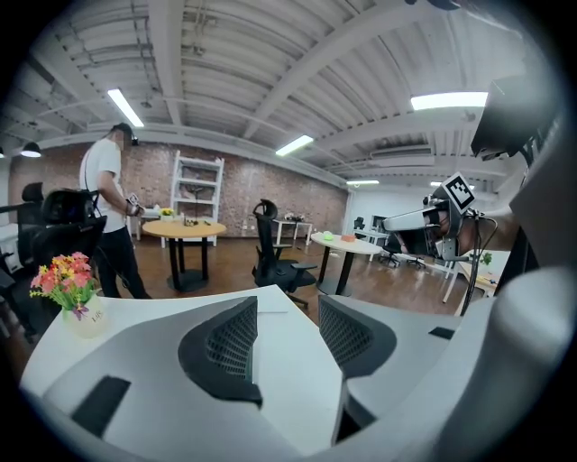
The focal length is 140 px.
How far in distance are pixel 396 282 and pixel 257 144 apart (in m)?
4.561

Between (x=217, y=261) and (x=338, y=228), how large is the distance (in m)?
5.805

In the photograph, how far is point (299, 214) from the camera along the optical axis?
4.974 meters

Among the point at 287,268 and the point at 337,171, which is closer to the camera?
the point at 287,268

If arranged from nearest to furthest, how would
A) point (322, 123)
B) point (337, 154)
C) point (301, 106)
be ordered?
point (301, 106), point (322, 123), point (337, 154)

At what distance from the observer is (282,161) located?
4.162 m

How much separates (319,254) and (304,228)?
1.661m

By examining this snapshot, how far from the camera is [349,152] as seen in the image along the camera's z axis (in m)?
3.617

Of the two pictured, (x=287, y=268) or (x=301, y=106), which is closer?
(x=287, y=268)

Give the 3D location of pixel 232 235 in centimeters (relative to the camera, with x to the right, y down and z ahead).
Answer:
(-159.4, 16.3, 372.9)

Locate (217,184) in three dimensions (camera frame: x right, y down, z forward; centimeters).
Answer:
(-155.3, -99.5, 274.4)

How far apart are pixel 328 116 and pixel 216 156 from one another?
2807 mm

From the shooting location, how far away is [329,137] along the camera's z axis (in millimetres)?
2887

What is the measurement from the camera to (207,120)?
243.0cm

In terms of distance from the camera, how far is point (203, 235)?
1.254 metres

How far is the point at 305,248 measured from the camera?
409.7 cm

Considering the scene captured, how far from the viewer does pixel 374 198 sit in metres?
5.634

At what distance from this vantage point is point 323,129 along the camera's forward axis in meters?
2.675

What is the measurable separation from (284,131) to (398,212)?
5.531 meters

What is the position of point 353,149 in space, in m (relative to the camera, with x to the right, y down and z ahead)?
(1.903, -2.314, 3.376)

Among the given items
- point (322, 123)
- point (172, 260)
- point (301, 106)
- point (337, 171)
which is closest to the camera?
point (172, 260)

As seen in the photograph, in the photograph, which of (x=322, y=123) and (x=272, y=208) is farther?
(x=322, y=123)

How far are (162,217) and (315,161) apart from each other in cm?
502.6
